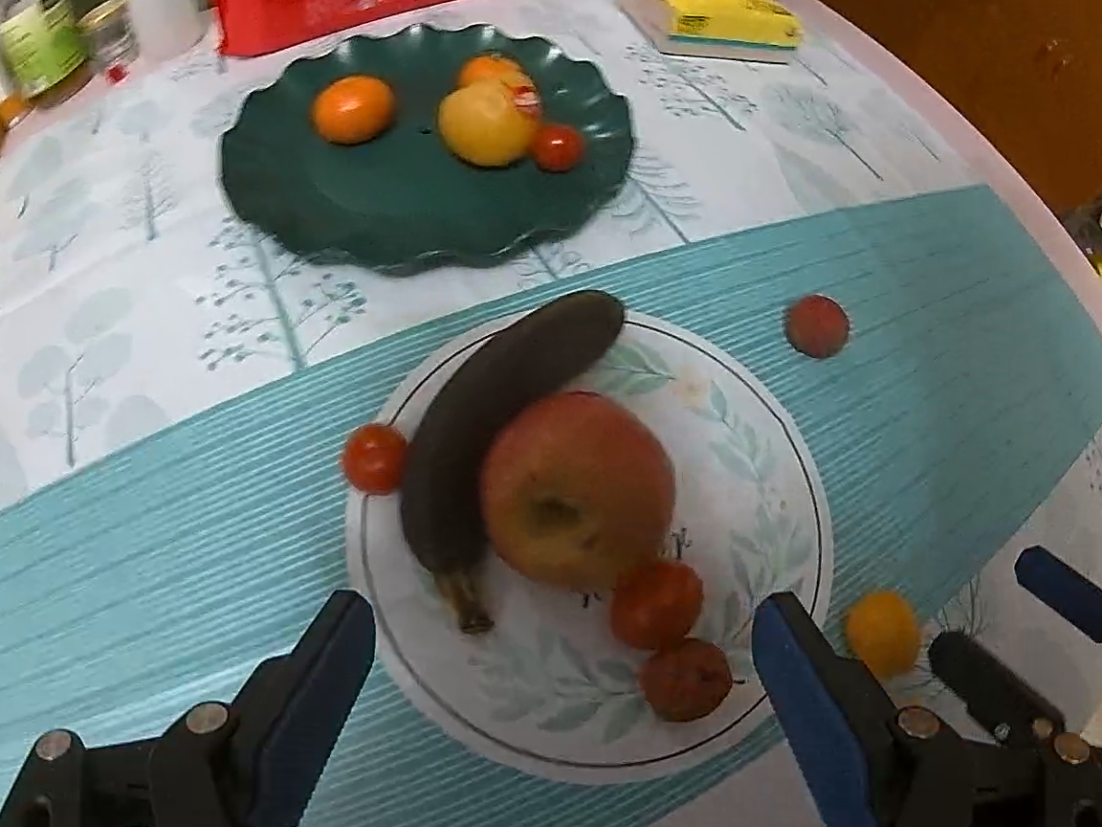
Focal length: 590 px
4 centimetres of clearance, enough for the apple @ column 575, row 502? No.
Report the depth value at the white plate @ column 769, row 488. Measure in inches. 9.9
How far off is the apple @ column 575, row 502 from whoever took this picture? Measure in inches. 7.0
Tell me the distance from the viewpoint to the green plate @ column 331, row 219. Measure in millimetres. 275
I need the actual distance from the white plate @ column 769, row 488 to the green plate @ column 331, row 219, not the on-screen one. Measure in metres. 0.254
